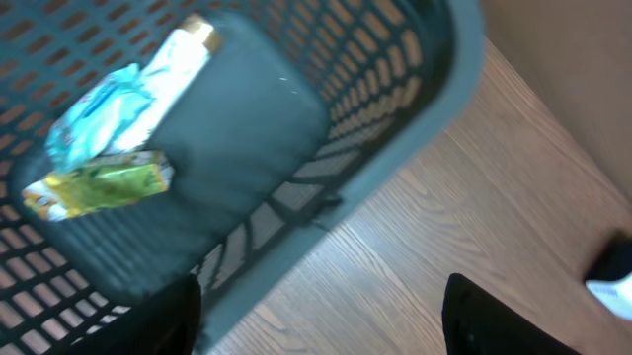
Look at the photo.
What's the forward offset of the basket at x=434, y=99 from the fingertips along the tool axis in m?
0.120
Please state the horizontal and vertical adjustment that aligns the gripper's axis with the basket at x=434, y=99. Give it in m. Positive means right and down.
[0.070, -0.031]
